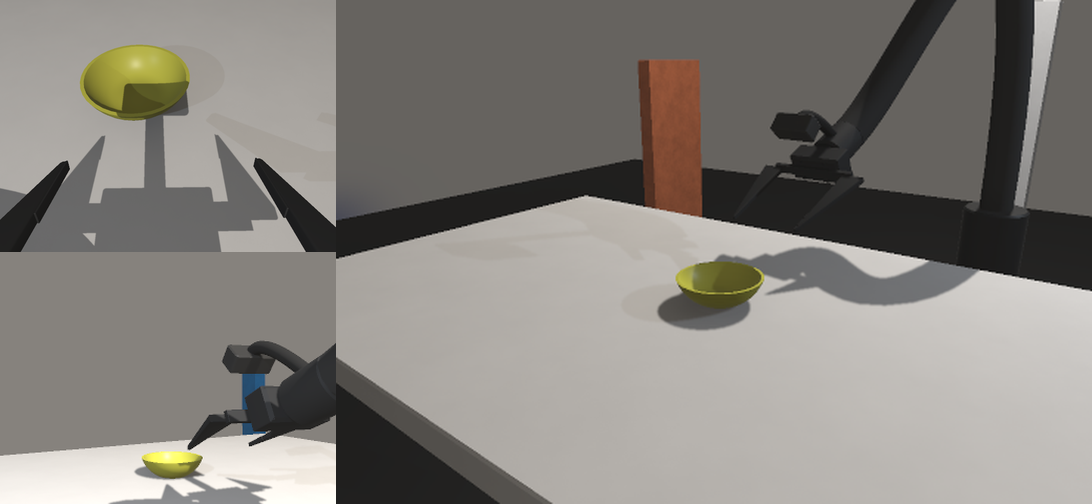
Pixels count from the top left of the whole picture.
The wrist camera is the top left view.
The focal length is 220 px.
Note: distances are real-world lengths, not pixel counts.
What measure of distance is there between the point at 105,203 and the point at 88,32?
0.720 feet

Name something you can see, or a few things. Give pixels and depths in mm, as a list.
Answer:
- bowl [134,82]: 217 mm

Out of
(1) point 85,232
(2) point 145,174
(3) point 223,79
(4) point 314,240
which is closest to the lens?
(4) point 314,240

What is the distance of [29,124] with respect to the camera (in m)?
0.189

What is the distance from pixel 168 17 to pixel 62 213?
10.53 inches

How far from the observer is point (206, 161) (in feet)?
0.553

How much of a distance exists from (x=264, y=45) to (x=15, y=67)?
277 millimetres

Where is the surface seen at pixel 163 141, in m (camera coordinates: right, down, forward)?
(-0.004, 0.013, 0.179)

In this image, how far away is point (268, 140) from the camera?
0.591 ft

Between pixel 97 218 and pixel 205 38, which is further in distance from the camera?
pixel 205 38

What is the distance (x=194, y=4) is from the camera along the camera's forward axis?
1.070 ft

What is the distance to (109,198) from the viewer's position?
15.1cm

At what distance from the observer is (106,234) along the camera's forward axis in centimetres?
13.7

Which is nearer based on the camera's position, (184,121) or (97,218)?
(97,218)

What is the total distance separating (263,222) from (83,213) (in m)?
0.115

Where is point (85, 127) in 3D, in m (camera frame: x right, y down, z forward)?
(-0.069, 0.002, 0.188)

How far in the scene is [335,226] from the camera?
5.54 inches

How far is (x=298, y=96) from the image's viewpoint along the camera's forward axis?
0.692 feet
